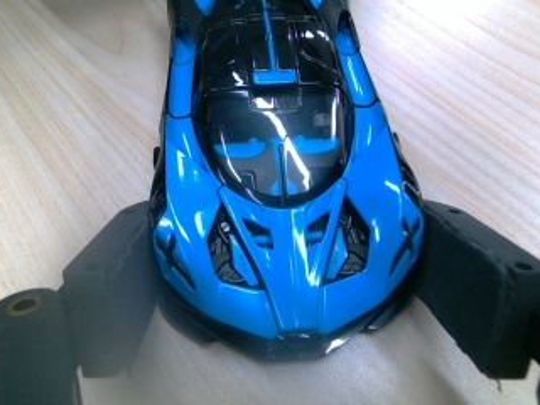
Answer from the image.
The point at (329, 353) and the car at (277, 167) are 2.0 inches apart.
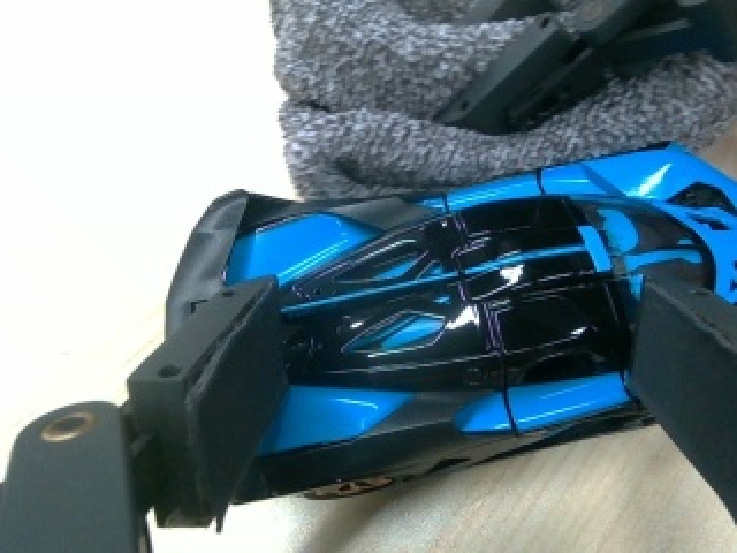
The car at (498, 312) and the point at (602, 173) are 2.0 inches apart.
